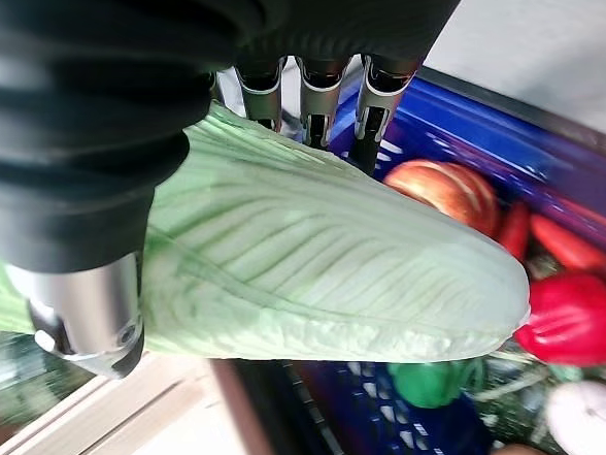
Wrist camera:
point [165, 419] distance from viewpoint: 38.0 cm
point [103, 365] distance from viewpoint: 7.6 cm
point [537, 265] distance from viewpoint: 39.6 cm
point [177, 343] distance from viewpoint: 10.0 cm
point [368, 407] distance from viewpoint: 38.8 cm
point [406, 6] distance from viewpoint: 7.4 cm
